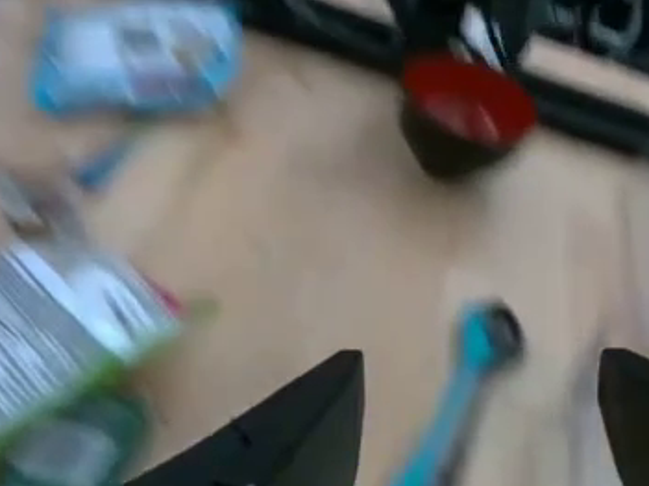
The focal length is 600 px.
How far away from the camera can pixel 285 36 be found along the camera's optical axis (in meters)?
0.580

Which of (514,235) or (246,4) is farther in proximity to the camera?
(246,4)

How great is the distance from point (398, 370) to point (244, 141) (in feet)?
0.733

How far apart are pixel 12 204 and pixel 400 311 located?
0.229 meters

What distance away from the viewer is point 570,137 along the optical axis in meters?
0.564

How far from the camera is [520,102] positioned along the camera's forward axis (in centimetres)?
47.8

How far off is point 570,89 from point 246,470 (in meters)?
0.615

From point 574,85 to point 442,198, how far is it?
248 millimetres

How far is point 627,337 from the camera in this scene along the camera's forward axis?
1.322 ft

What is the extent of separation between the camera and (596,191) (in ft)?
1.684

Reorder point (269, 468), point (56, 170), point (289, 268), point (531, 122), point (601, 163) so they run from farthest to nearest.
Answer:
point (601, 163), point (531, 122), point (289, 268), point (56, 170), point (269, 468)

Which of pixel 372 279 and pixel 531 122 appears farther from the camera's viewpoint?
pixel 531 122

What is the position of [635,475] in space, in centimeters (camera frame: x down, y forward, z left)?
(3.6, 8.4, -4.7)

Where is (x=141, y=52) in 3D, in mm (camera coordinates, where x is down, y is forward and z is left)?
(-135, 459, 127)

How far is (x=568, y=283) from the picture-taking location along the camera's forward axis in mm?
430

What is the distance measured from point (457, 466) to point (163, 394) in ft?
0.537

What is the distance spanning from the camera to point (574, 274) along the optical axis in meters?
0.437

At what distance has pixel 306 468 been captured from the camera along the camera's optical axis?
72mm

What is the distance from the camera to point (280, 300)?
0.382 meters

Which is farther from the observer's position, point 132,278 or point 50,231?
point 50,231

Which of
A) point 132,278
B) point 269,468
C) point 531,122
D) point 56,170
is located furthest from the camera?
point 531,122

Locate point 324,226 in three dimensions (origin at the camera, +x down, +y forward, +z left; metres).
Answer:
(-0.011, 0.432, -0.002)

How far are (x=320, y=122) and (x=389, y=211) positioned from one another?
11.0 centimetres
